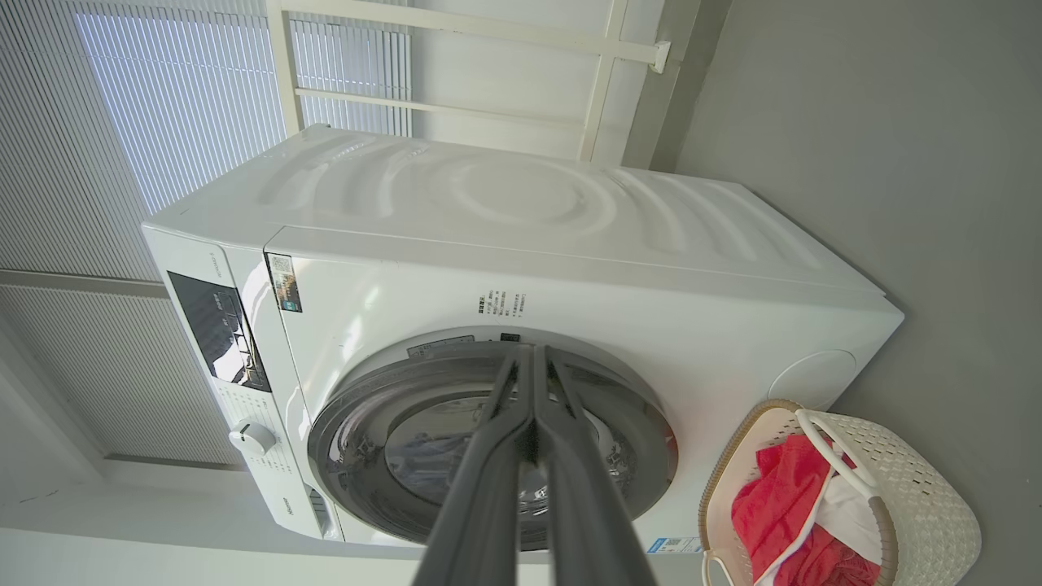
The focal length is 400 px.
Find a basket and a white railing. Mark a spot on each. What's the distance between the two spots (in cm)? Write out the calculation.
Basket: pixel (924, 515), depth ≈ 32.1 cm
White railing: pixel (606, 45), depth ≈ 102.5 cm
Offset across the image ≈ 83.7 cm
Depth offset = 102.5 - 32.1 = 70.4 cm
Straight-line distance = sqrt(offset across the image^2 + depth offset^2) = sqrt(83.7^2 + 70.4^2) = 109.4 cm
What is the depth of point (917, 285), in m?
0.435
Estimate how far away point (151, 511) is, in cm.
204.8
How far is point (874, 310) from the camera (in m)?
0.423
